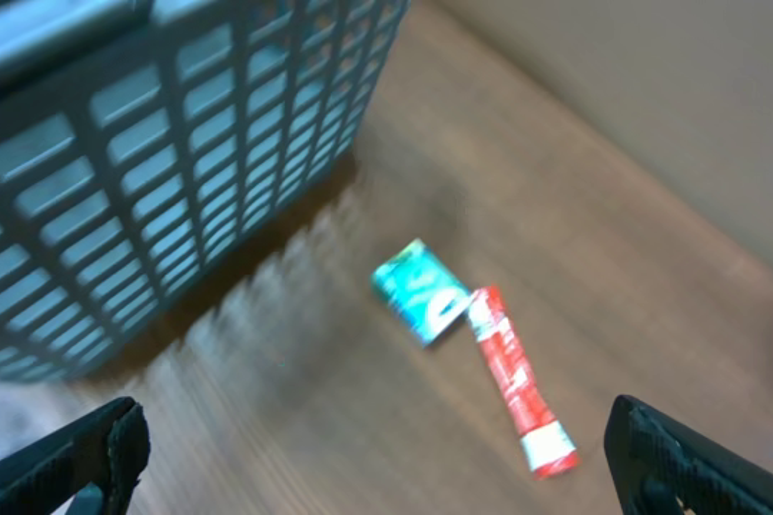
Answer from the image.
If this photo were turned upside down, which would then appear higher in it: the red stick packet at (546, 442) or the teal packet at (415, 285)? the red stick packet
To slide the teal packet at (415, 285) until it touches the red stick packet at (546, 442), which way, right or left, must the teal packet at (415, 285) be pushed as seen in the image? right
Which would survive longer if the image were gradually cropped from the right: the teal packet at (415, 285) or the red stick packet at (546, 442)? the teal packet
